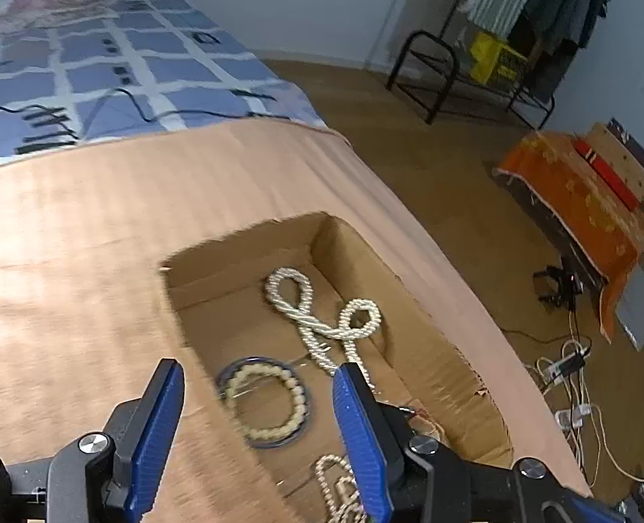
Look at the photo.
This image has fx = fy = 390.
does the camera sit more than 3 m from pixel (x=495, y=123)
No
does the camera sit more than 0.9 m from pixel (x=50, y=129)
No
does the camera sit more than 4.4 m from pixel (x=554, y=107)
No
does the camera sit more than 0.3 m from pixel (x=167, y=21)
Yes
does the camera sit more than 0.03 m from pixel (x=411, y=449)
Yes
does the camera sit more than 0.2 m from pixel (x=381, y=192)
Yes
